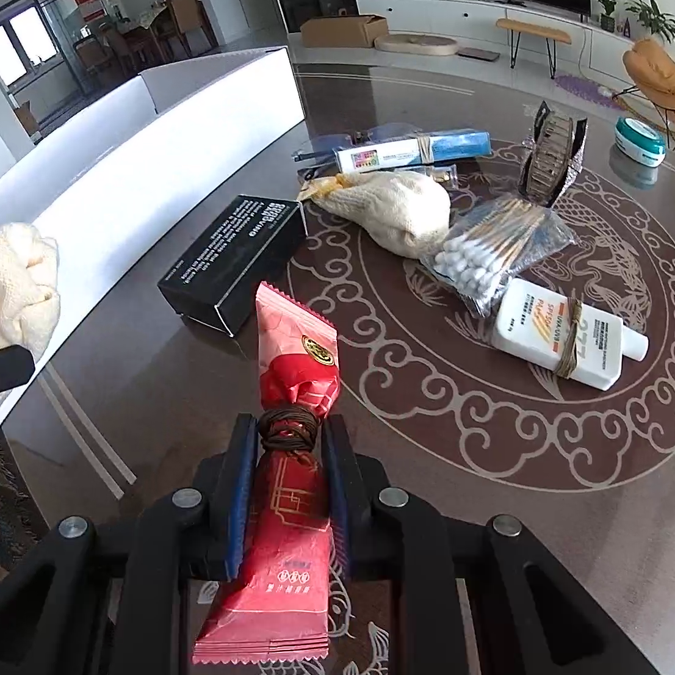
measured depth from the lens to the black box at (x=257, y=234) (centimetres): 25.0
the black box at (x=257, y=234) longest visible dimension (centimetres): 10.7
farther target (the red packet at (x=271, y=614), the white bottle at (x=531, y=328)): white bottle
